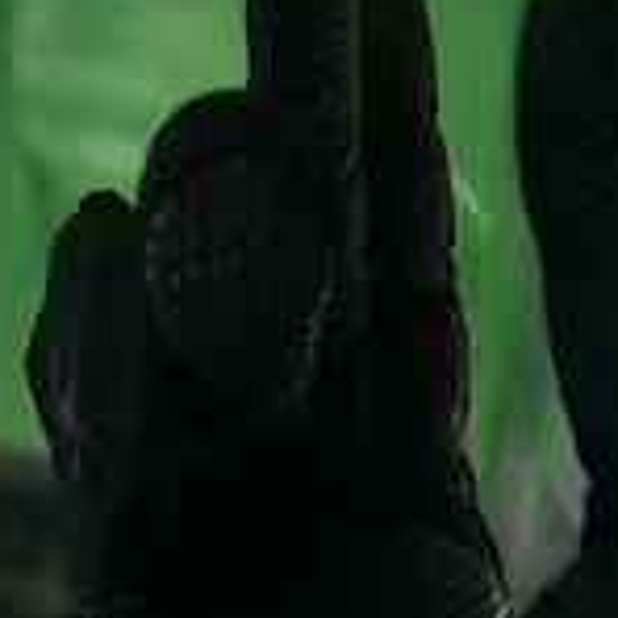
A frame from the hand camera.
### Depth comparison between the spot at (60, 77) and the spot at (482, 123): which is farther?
The spot at (482, 123).

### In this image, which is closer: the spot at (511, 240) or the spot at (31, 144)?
The spot at (31, 144).

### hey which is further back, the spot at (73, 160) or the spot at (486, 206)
The spot at (486, 206).

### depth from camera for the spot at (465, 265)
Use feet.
About 4.4 feet.

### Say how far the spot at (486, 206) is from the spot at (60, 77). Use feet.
About 3.6 feet.

